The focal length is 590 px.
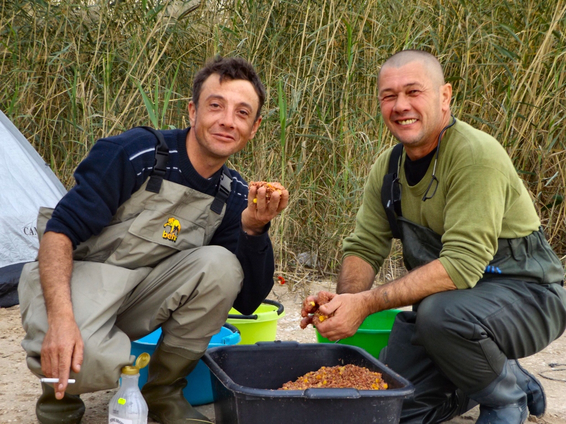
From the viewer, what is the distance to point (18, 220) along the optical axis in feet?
13.7

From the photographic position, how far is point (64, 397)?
7.40 feet

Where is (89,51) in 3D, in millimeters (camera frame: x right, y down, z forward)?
(-1590, -1321, 4836)

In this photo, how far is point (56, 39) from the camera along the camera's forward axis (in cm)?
480

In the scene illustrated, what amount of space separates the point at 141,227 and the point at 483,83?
3.27m

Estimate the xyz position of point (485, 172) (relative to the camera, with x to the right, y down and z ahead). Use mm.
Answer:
(790, -154, 2293)

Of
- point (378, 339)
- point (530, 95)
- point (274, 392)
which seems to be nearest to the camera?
point (274, 392)

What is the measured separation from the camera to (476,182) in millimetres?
2283

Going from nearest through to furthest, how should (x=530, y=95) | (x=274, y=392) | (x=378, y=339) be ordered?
(x=274, y=392), (x=378, y=339), (x=530, y=95)

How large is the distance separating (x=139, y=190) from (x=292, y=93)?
7.61 feet

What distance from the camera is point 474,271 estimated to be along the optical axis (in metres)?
2.25

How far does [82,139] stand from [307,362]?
9.48 feet

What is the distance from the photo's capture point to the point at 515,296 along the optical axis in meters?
2.32

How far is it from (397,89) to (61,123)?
3.28 meters

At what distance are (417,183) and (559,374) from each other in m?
1.43

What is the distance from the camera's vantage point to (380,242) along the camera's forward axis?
2.80 meters

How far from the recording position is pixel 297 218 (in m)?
4.71

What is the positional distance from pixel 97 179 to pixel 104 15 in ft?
9.79

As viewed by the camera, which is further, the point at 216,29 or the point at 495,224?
the point at 216,29

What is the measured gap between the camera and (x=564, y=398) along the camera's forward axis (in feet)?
9.15

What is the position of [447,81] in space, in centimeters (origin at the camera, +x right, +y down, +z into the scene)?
(127, -101, 453)

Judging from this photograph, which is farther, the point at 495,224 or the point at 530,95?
the point at 530,95

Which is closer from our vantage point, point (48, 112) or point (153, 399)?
point (153, 399)
